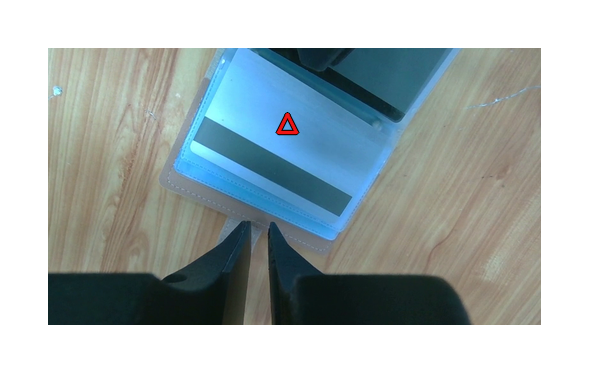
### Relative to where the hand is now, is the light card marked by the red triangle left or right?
right

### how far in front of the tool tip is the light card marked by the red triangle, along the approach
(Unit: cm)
2.7 cm

